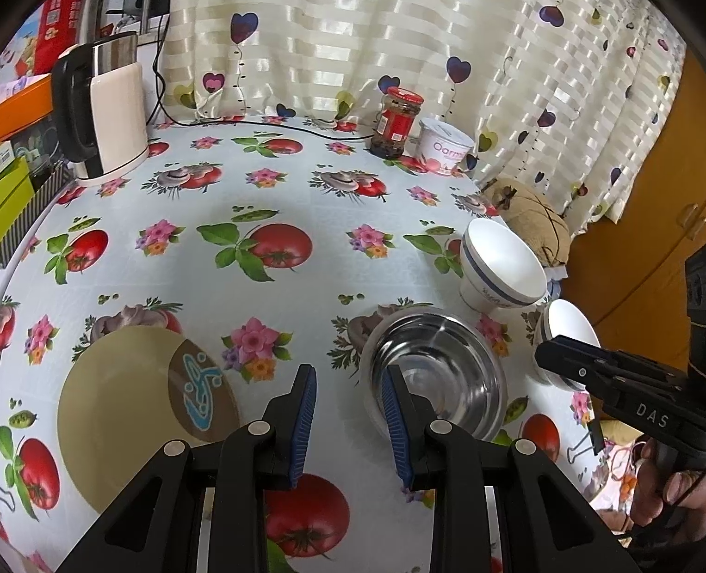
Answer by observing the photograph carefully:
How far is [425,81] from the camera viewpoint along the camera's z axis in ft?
1.584

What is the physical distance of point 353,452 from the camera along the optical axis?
0.607ft

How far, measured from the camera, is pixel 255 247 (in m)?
0.281

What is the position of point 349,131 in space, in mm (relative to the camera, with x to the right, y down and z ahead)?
(-5, -330, 543)

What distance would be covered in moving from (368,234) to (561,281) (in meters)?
0.961

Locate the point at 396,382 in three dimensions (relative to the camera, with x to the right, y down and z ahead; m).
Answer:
(0.016, 0.036, 0.101)

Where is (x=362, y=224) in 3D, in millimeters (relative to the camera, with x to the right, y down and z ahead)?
(12, -76, 345)

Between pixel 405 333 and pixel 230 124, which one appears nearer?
pixel 405 333

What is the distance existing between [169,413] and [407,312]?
0.195 meters

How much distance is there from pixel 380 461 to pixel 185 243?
0.277 m

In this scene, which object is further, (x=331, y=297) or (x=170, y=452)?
(x=331, y=297)

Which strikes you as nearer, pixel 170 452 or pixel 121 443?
pixel 170 452

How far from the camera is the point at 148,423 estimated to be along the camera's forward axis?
0.140 meters

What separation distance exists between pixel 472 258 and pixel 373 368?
142mm

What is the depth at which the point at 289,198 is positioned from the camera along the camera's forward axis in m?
0.344

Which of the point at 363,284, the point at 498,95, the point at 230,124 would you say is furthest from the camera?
the point at 498,95

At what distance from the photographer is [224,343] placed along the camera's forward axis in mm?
212

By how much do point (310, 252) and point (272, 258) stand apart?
0.135 feet

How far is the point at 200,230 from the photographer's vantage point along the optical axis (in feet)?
0.909

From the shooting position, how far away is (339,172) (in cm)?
41.8

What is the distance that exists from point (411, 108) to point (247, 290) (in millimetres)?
398

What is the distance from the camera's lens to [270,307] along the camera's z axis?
243 mm

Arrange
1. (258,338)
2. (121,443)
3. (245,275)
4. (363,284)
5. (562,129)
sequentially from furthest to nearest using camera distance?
(562,129)
(363,284)
(245,275)
(258,338)
(121,443)
